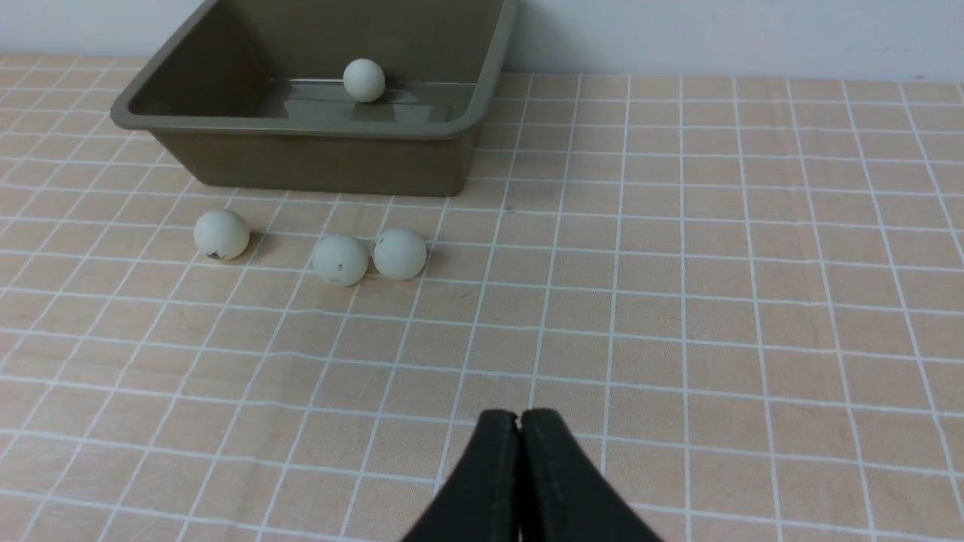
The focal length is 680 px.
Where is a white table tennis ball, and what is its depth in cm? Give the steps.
Position in the image: (222, 234)
Endpoints: (221, 209), (221, 260)
Size in the image = 260 − 209 = 51 px
True size ≈ 3.9 cm
Depth = focal length × true size / size in the image = 680 × 3.9 / 51 = 52.0 cm
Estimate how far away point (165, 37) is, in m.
0.760
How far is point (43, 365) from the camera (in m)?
0.499
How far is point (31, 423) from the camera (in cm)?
46.6
